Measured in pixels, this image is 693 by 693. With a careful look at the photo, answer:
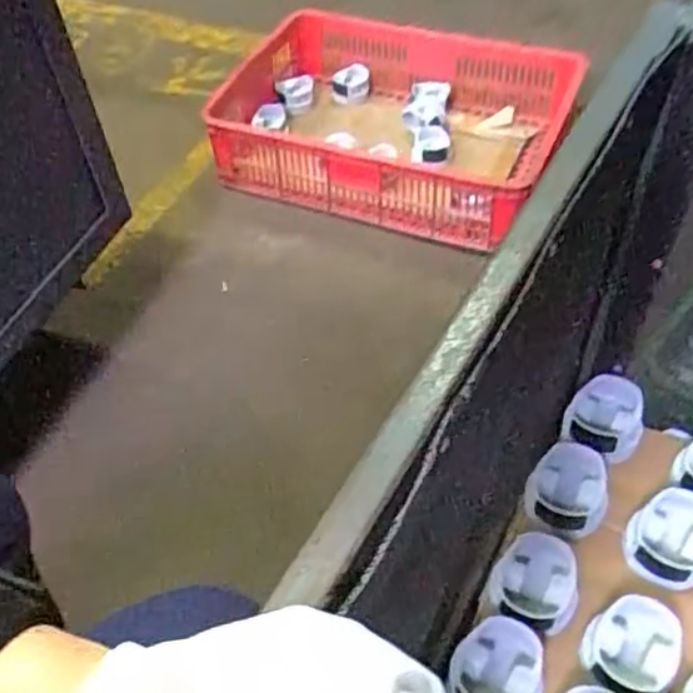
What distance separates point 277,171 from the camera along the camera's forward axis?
1437 millimetres

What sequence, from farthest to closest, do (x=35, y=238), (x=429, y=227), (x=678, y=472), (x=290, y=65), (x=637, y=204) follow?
(x=290, y=65) → (x=429, y=227) → (x=35, y=238) → (x=678, y=472) → (x=637, y=204)

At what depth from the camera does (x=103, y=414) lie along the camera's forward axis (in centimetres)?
117.8

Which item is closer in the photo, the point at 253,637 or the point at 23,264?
the point at 253,637

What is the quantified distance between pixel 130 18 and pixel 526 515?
5.181 ft

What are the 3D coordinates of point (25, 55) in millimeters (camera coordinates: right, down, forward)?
(-334, -302, 815)

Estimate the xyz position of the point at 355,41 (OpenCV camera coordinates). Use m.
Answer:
(0.019, -0.625, 1.627)

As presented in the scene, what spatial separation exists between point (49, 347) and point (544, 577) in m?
0.80

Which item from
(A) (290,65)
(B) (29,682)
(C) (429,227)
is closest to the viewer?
(B) (29,682)

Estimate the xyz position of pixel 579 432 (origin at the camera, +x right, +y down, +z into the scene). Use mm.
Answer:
(228, 84, 765)

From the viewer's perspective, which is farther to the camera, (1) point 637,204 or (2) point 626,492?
(2) point 626,492

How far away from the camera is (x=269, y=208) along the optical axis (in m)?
1.45

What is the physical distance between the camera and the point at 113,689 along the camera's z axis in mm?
245

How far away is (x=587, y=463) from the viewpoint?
0.74 m

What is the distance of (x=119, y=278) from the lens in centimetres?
131.3

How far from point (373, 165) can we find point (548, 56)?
0.41 metres

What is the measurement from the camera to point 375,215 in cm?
141.5

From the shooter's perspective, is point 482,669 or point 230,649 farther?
point 482,669

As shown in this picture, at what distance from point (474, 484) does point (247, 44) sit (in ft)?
4.46

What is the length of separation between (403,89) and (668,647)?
1.33 meters

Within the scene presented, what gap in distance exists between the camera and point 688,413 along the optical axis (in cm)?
105.0

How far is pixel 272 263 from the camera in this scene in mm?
1401

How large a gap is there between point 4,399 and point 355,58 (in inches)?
39.80
